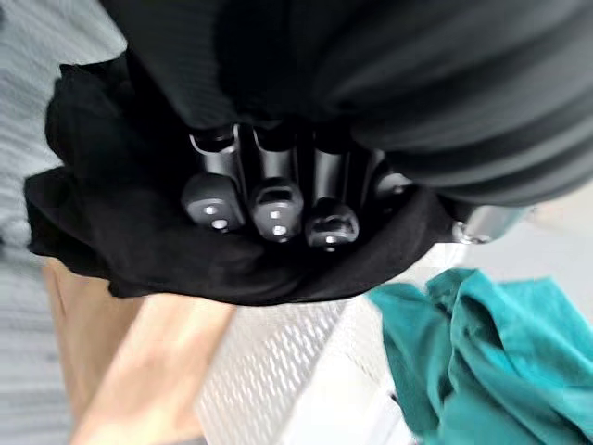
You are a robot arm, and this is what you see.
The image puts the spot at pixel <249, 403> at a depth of 25.4 cm.
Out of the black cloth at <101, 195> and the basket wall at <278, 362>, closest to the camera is the black cloth.
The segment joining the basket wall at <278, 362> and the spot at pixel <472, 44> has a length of 25.3 cm.
